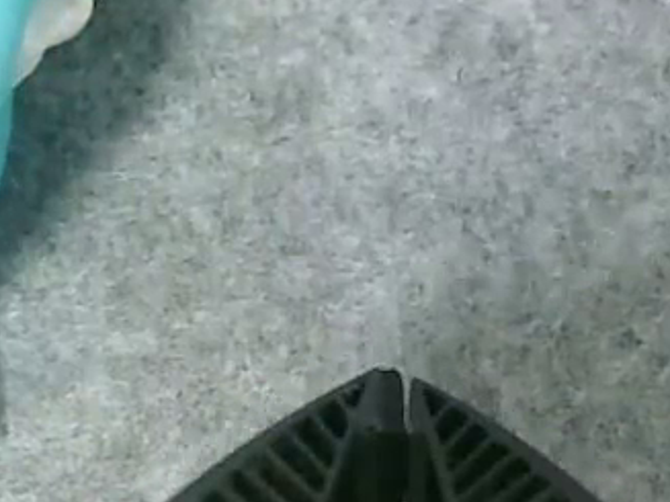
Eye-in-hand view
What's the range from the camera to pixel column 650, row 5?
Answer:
About 142 millimetres.
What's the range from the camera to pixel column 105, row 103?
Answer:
About 158 millimetres.
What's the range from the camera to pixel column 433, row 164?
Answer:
About 146 millimetres.
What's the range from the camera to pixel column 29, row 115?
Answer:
About 160 millimetres.
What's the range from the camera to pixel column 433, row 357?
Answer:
About 142 millimetres.
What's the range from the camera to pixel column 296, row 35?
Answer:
About 153 millimetres.
